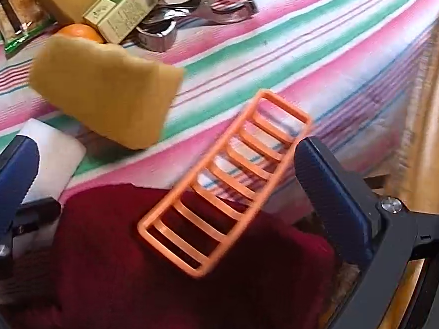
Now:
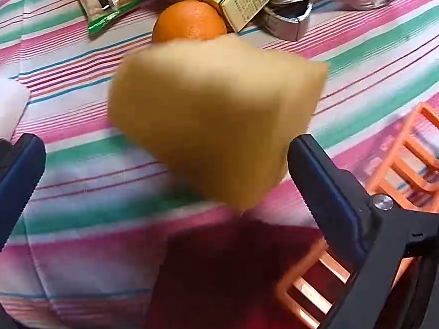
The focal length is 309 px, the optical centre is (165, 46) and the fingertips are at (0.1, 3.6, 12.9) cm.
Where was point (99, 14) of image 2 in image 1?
[13, 38]
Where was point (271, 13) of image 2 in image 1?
[142, 31]
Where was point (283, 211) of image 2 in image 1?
[149, 177]
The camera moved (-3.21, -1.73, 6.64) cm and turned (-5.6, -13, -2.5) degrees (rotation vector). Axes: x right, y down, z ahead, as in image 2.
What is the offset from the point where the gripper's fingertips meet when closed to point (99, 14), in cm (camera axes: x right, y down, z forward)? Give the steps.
Match in image 1: (13, 38)
Lens distortion: too large to triangulate
Estimated depth: about 24.3 cm
Right of the camera: about -5.4 cm
Down from the camera: about -2.5 cm
From the fingertips = (right, down, depth) - fingertips = (-5.4, -2.5, 24.3) - (0.1, 3.6, 12.9) = (-5.5, -6.1, 11.4) cm
Between the fingers? no
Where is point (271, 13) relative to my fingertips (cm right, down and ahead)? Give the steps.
Match in image 1: (142, 31)
Lens distortion: too large to triangulate
Estimated depth: about 20.9 cm
Right of the camera: about 7.5 cm
Down from the camera: about -2.3 cm
From the fingertips = (right, down, depth) - fingertips = (7.5, -2.3, 20.9) - (0.1, 3.6, 12.9) = (7.4, -5.9, 8.0) cm
Between the fingers? no
